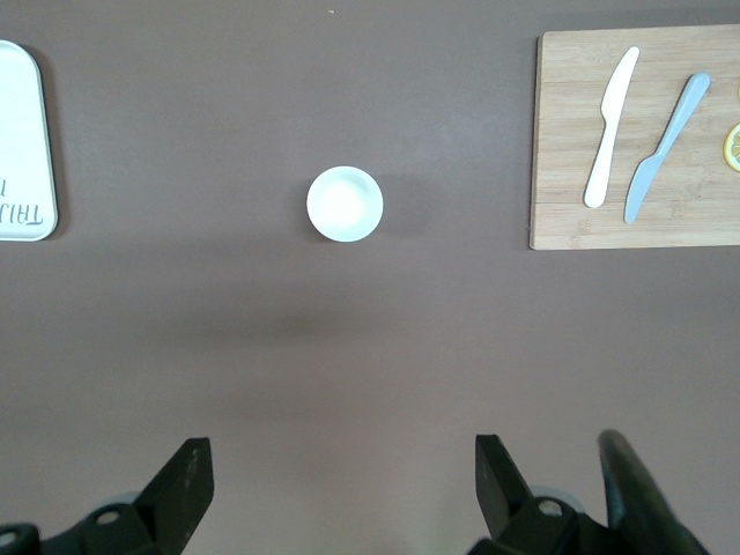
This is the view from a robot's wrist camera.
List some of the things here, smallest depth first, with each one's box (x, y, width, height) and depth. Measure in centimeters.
1. small white bowl: [306, 166, 77, 76], 47.9 cm
2. light blue plastic knife: [624, 73, 87, 150], 48.4 cm
3. white plastic knife: [584, 46, 55, 162], 48.8 cm
4. wooden cutting board: [531, 25, 209, 225], 51.4 cm
5. white rectangular tray: [0, 40, 58, 200], 53.1 cm

